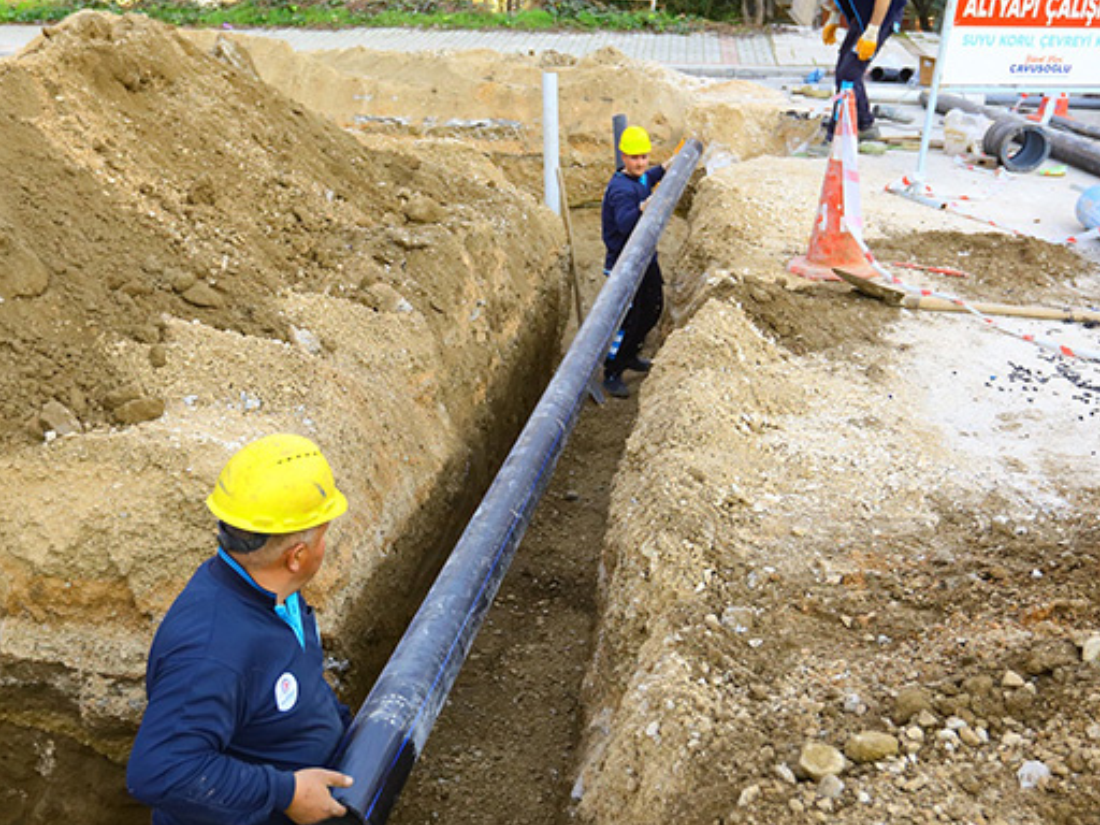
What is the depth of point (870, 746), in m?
2.804
